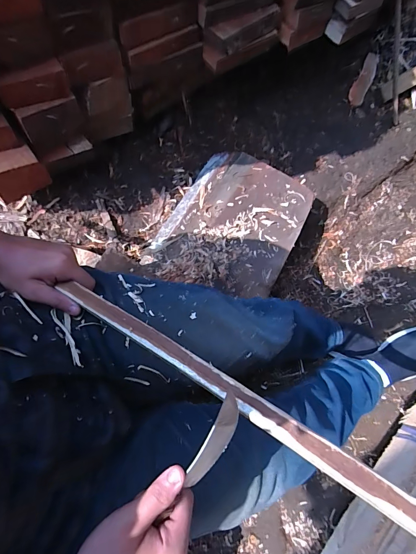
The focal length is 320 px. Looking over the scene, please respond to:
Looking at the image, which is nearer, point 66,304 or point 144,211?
point 66,304

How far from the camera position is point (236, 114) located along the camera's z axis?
102.5cm

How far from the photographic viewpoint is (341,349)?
2.845ft

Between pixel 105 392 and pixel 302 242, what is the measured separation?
0.810m

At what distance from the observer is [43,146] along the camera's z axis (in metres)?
0.708

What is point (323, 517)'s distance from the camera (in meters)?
0.733

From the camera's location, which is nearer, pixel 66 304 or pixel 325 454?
pixel 325 454

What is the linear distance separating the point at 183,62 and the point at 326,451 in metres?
0.851

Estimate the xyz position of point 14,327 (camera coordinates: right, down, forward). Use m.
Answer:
(-0.195, 0.051, 0.322)

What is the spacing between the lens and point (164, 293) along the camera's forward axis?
0.465 meters

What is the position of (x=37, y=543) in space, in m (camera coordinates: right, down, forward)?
(-0.162, 0.254, 0.304)

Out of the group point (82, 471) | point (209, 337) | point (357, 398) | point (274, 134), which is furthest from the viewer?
point (274, 134)

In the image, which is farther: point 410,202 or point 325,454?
point 410,202

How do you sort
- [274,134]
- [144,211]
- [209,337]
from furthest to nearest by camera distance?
[274,134], [144,211], [209,337]

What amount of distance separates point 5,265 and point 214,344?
0.281 meters

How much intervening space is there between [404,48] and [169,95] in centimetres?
89.1

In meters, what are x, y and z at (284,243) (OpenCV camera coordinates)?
(0.200, -0.088, 0.829)

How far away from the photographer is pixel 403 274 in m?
1.017

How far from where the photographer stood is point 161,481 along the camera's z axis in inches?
10.24

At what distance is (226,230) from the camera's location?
82.1 cm

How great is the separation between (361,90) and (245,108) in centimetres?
44.5

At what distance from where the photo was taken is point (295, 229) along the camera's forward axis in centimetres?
84.1

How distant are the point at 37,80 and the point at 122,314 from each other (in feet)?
1.744
